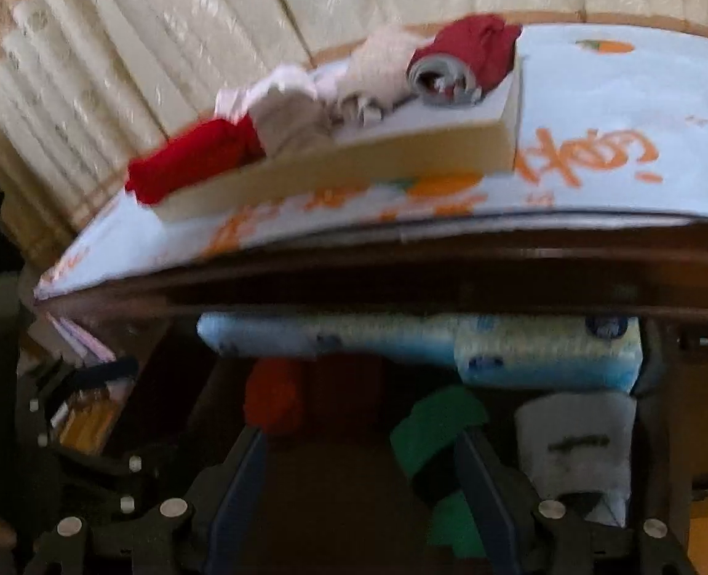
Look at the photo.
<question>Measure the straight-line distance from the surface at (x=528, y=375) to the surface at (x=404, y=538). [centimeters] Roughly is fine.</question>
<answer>14 cm</answer>
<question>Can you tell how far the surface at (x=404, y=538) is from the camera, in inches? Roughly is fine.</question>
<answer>8 in</answer>
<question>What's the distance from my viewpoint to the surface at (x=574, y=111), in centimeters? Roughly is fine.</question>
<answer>20 cm</answer>
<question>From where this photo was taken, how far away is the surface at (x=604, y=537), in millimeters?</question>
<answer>57 mm</answer>
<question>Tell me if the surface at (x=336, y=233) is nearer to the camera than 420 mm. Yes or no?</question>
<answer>yes</answer>
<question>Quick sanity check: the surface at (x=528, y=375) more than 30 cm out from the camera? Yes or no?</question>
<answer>no</answer>
